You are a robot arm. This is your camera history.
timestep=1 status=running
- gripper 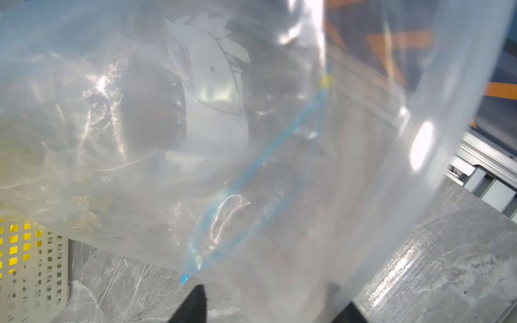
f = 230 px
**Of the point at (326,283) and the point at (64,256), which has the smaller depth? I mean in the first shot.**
point at (326,283)

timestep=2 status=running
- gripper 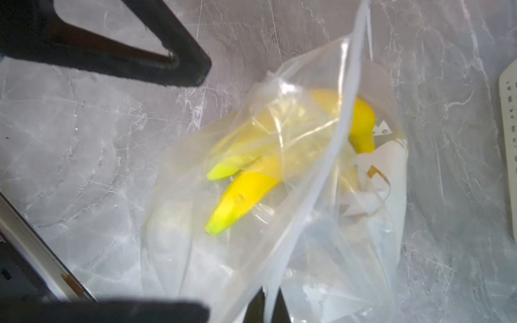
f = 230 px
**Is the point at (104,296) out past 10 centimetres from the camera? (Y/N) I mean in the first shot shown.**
Y

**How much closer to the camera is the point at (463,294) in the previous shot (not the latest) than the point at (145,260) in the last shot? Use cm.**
7

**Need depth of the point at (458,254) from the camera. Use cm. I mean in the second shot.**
24

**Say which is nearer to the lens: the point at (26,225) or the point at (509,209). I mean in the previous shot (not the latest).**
point at (509,209)

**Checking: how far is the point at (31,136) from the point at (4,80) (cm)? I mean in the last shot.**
8

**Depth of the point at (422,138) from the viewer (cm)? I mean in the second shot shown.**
26

